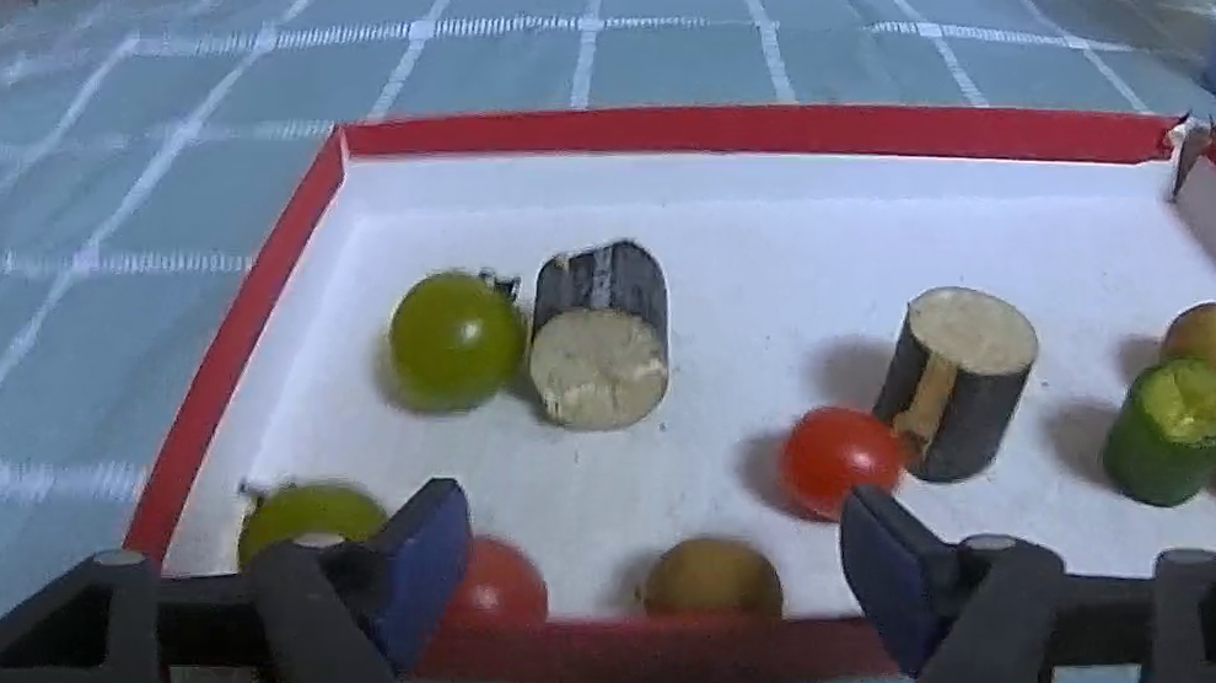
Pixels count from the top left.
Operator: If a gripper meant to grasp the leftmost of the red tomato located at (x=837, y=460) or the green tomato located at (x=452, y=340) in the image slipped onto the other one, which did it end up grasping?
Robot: the red tomato
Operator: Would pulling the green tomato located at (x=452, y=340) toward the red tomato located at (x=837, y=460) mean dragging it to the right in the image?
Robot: yes
